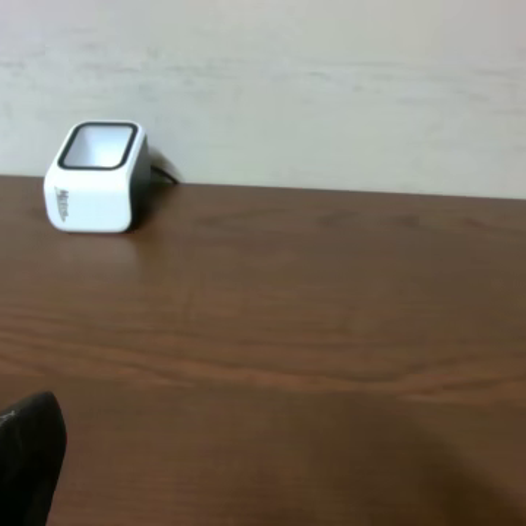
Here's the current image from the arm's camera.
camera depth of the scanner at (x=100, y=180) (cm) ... 47.1
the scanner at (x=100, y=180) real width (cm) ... 13.8
